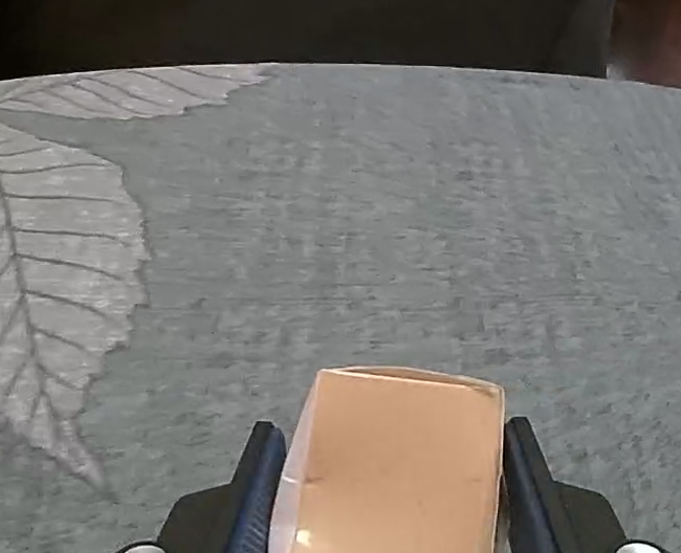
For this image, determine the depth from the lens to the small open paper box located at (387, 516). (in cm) Roughly 10.7 cm.
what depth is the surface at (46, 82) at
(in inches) Looks like 10.8 in.
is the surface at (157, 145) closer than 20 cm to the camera no
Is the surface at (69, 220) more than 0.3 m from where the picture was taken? no
